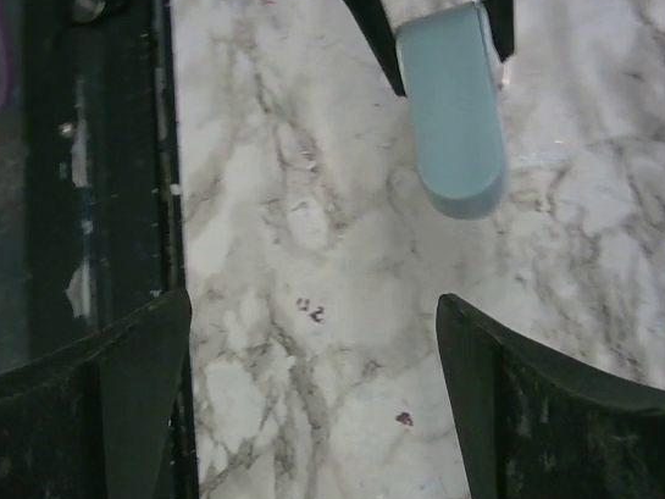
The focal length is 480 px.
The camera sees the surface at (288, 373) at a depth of twelve inches.
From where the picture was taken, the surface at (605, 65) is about ten inches away.
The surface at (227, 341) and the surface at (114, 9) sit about eleven inches from each other.
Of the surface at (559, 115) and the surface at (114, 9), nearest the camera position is the surface at (559, 115).
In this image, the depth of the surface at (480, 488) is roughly four inches.
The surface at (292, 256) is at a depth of twelve inches.
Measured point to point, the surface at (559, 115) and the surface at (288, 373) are nine inches apart.
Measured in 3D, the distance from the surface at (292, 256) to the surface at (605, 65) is eight inches.
